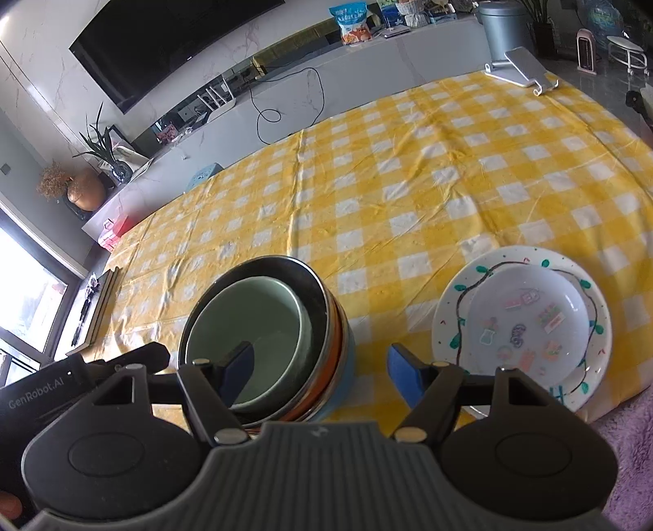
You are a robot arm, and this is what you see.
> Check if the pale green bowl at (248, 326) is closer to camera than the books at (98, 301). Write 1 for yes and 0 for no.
1
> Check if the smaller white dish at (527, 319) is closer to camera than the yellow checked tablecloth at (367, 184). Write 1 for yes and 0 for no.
1
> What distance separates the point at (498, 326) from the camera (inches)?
Approx. 7.7in
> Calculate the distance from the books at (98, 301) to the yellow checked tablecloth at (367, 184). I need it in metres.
Approx. 0.611m
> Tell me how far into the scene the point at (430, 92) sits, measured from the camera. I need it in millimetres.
Approx. 459mm
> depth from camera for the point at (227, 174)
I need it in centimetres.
Approx. 61.5cm
